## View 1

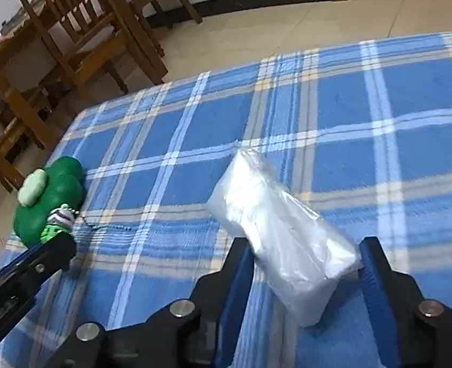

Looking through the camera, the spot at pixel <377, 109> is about 18 cm away.
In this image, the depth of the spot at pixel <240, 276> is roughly 10 cm.
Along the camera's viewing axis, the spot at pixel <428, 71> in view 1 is 18 cm out.
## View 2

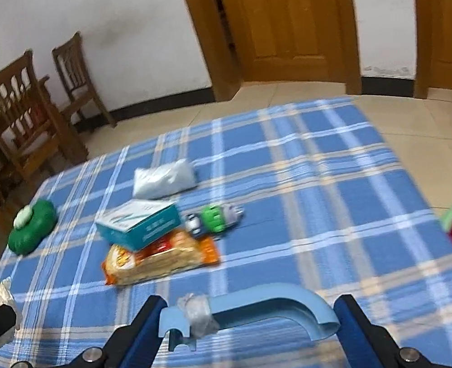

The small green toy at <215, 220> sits 22 cm from the camera.
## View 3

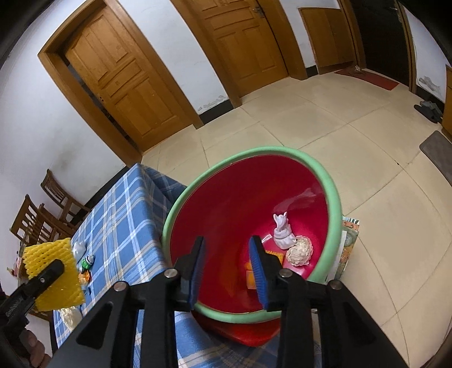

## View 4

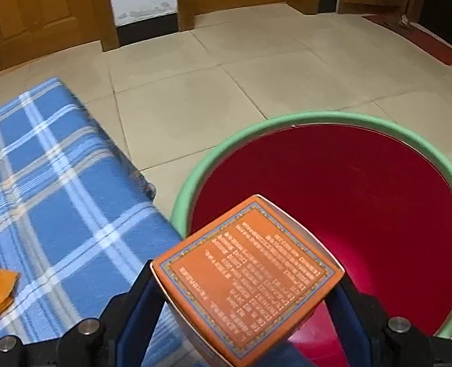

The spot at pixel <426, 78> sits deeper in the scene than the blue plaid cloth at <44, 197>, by 116 cm.
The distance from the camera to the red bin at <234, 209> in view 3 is 35 cm.
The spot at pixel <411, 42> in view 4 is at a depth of 167 cm.
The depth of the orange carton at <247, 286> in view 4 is 9 cm.
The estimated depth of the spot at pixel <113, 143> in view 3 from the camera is 150 cm.
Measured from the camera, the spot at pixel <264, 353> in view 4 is 8 cm away.
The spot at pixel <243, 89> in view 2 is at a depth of 202 cm.
